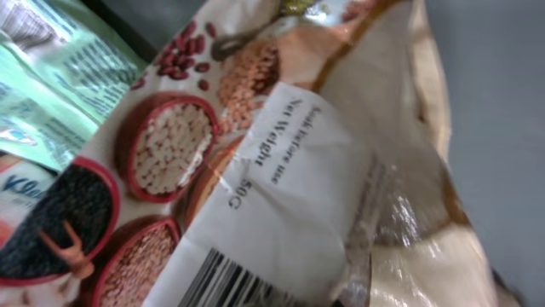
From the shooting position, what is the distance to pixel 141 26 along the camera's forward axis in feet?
0.449

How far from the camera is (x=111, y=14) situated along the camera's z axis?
5.39 inches

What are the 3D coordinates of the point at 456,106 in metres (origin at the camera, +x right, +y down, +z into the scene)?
(0.090, -0.024, 0.136)

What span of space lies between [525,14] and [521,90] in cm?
3.3

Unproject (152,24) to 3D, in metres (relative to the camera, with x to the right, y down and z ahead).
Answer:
(-0.060, -0.064, 0.136)

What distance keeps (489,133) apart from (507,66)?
3.2cm

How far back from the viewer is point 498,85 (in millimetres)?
129

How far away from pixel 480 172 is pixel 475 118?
0.031 metres

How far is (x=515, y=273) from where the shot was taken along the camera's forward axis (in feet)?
0.546

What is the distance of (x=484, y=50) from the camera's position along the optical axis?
0.413ft

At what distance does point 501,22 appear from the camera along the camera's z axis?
0.403ft

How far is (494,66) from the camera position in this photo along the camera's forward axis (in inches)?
5.00

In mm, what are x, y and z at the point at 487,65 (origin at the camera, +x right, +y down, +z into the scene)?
(99, -41, 127)

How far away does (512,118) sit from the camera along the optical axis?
13.3 cm

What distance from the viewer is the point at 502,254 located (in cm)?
16.2
